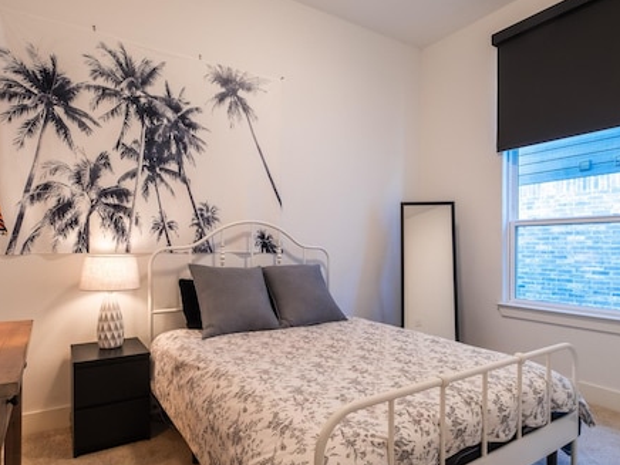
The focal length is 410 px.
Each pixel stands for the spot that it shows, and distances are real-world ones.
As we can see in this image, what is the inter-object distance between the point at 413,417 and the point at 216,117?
2467mm

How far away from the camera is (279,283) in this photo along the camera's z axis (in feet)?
9.11

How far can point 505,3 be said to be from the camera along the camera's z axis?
11.3 feet

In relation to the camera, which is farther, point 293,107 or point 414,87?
point 414,87

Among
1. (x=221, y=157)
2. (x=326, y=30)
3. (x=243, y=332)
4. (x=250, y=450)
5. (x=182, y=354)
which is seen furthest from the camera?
(x=326, y=30)

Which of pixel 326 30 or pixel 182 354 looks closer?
pixel 182 354

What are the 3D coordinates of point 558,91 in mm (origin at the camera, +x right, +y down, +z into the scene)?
(1841, -1038, 3062)

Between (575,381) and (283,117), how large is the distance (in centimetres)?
263

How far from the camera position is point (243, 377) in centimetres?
164

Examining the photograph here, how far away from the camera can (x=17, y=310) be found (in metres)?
2.36

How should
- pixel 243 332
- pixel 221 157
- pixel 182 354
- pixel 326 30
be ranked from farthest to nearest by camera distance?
1. pixel 326 30
2. pixel 221 157
3. pixel 243 332
4. pixel 182 354

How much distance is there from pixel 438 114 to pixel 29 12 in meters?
3.28

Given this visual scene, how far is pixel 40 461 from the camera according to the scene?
2075 millimetres

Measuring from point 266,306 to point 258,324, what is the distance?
0.15m

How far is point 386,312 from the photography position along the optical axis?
3869mm

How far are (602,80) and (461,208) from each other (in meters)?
1.39

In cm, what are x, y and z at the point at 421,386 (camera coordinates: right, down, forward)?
(36, 49, 129)

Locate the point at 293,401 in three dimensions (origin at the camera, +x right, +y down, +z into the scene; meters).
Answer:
(-0.06, 0.59, 1.39)

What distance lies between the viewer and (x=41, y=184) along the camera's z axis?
8.04ft

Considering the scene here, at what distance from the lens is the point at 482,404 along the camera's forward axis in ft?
4.75

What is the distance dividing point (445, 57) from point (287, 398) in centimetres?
366

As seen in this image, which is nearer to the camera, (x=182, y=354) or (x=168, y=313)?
(x=182, y=354)

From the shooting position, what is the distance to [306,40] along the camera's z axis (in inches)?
139
